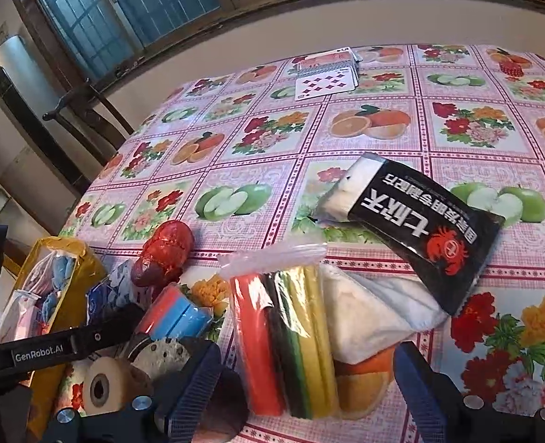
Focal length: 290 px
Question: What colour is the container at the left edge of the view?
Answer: The container is yellow.

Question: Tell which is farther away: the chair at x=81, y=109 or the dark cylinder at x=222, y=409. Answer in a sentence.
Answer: My answer is the chair.

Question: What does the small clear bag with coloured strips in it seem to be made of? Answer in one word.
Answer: Plastic

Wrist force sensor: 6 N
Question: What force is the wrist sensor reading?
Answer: 6 N

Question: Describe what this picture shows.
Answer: A table with a flower-and-fruit patterned cover holds a few packets and other small items, with dark gripper parts at the bottom edge and a yellow container of things on the left.

